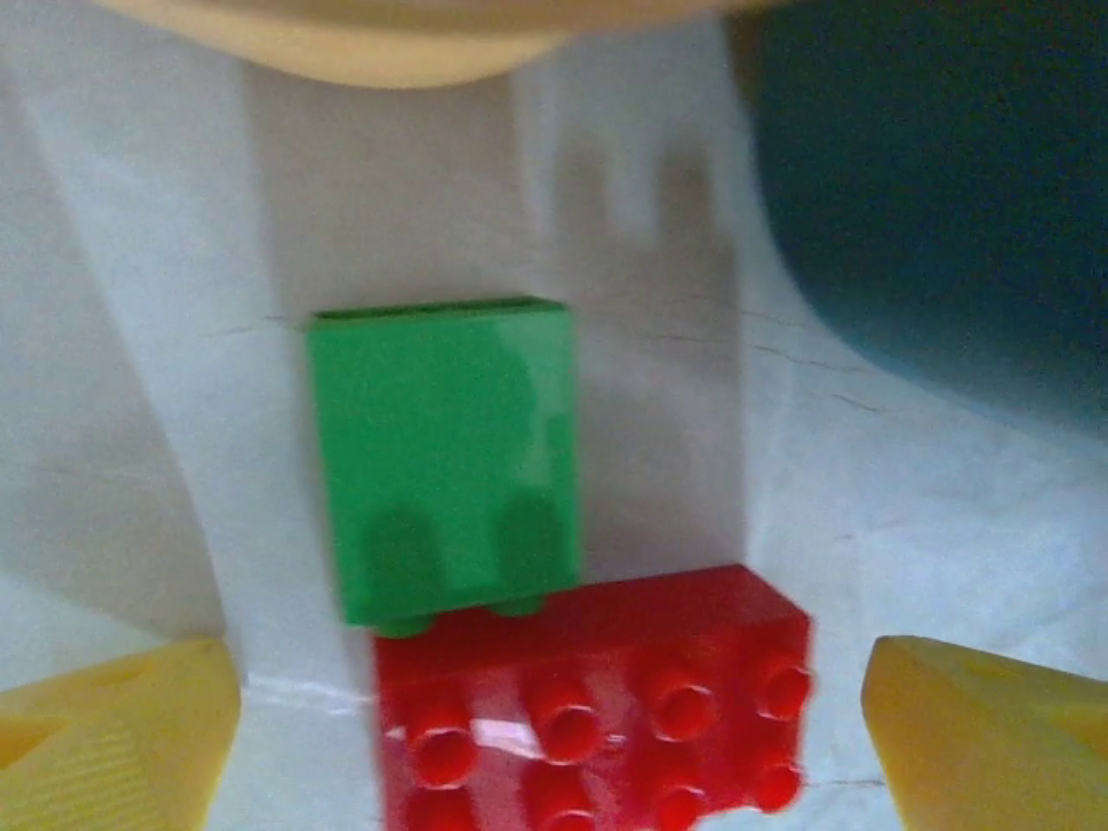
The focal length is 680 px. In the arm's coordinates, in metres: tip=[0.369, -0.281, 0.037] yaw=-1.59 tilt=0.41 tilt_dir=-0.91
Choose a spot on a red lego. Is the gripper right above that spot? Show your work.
Red lego: at (636, 705)
Going straight down, the gripper lands at: (549, 674)
Error right in the image ≈ 0.011 m
Error up in the image ≈ -0.004 m
Image right, in the arm's axes = (cos(yaw), sin(yaw)) = (cos(-1.59), sin(-1.59)) = (-0.019, -1.000)
Image up, in the arm's axes = (-sin(yaw), cos(yaw)) = (1.000, -0.019)
Move = error right * image right + error up * image up = 0.011 * (-0.019, -1.000) + (-0.004) * (1.000, -0.019) = (-0.004, -0.011) m
New position = tip + move = (0.369, -0.281) + (-0.004, -0.011) = (0.365, -0.292) m
Distance to move = sqrt((-0.004)^2 + (-0.011)^2) = 0.012 m
Lined up (within 0.02 m)? 0.012 < 0.02, so yes
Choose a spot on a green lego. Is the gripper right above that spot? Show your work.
Green lego: at (444, 399)
Going straight down, the gripper lands at: (549, 674)
Error right in the image ≈ -0.013 m
Error up in the image ≈ 0.040 m
Image right, in the arm's axes = (cos(yaw), sin(yaw)) = (cos(-1.59), sin(-1.59)) = (-0.019, -1.000)
Image up, in the arm's axes = (-sin(yaw), cos(yaw)) = (1.000, -0.019)
Move = error right * image right + error up * image up = -0.013 * (-0.019, -1.000) + 0.040 * (1.000, -0.019) = (0.040, 0.012) m
New position = tip + move = (0.369, -0.281) + (0.040, 0.012) = (0.409, -0.269) m
Distance to move = sqrt(0.040^2 + 0.012^2) = 0.042 m
Lined up (within 0.02 m)? 0.042 >= 0.02, so no
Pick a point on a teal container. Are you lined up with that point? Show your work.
Teal container: at (932, 134)
Going straight down, the gripper lands at: (549, 674)
Error right in the image ≈ 0.026 m
Error up in the image ≈ 0.066 m
Image right, in the arm's axes = (cos(yaw), sin(yaw)) = (cos(-1.59), sin(-1.59)) = (-0.019, -1.000)
Image up, in the arm's axes = (-sin(yaw), cos(yaw)) = (1.000, -0.019)
Move = error right * image right + error up * image up = 0.026 * (-0.019, -1.000) + 0.066 * (1.000, -0.019) = (0.066, -0.027) m
New position = tip + move = (0.369, -0.281) + (0.066, -0.027) = (0.435, -0.308) m
Distance to move = sqrt(0.066^2 + (-0.027)^2) = 0.071 m
Lined up (within 0.02 m)? 0.071 >= 0.02, so no
